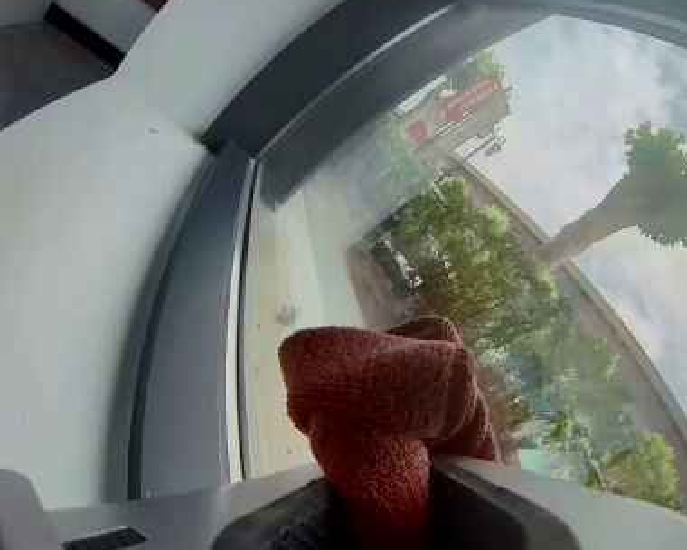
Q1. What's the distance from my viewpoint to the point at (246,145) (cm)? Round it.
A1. Approximately 61 centimetres.

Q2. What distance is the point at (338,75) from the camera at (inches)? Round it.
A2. Approximately 21 inches.

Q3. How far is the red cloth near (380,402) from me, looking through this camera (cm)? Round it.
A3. Approximately 8 centimetres.

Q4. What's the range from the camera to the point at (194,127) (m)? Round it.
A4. Approximately 0.59 metres.

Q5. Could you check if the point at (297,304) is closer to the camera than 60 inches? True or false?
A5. True.

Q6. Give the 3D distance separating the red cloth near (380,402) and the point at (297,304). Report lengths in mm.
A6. Approximately 517 millimetres.

